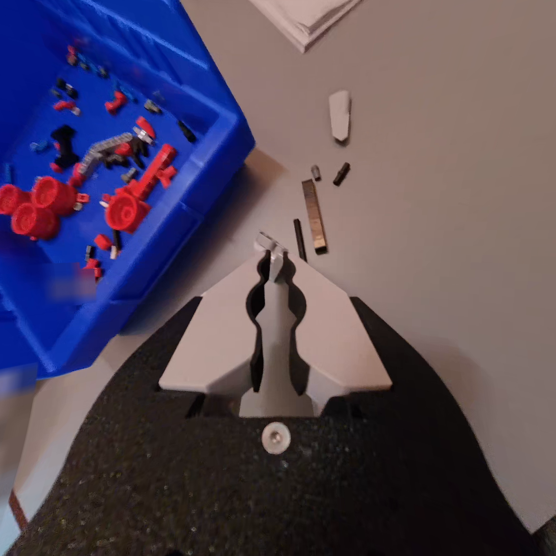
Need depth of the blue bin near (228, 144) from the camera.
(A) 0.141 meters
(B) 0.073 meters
(A) 0.141 meters
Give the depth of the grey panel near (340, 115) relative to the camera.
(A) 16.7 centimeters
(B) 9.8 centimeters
(A) 16.7 centimeters
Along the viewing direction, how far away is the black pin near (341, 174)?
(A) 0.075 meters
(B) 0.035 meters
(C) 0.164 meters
(C) 0.164 meters
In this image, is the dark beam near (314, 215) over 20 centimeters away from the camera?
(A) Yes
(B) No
(B) No
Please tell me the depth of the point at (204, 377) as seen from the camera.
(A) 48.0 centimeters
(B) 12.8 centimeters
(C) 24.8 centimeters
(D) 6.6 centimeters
(D) 6.6 centimeters
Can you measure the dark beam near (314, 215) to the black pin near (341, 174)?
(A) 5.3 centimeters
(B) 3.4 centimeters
(B) 3.4 centimeters
